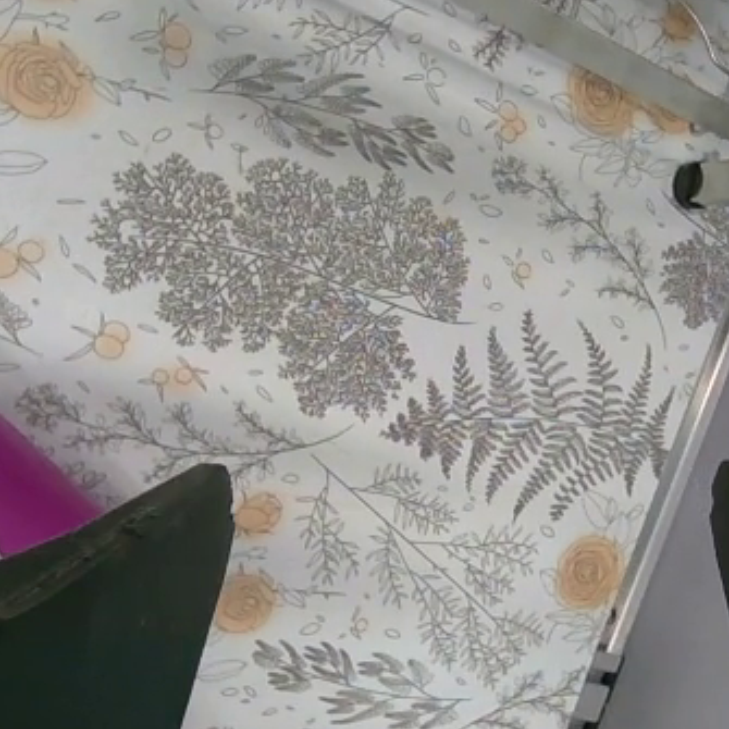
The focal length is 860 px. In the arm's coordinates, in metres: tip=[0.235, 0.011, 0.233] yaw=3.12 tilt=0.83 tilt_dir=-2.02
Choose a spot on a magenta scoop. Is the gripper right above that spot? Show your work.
Magenta scoop: pixel (27, 501)
Spot straight below the gripper: (253, 349)
Gap right in the picture ≈ -0.083 m
Gap up in the picture ≈ -0.041 m
Picture right, in the arm's axes = (cos(yaw), sin(yaw)) = (cos(3.12), sin(3.12)) = (-1.000, 0.022)
Picture up, in the arm's axes = (-sin(yaw), cos(yaw)) = (-0.022, -1.000)
Move = gap right × picture right + gap up × picture up = -0.083 × (-1.000, 0.022) + (-0.041) × (-0.022, -1.000) = (0.084, 0.039) m
New position = tip + move = (0.235, 0.011) + (0.084, 0.039) = (0.319, 0.050) m
Distance to move = √(0.084² + 0.039²) = 0.093 m
Lined up (within 0.02 m)? 0.093 ≥ 0.02, so no
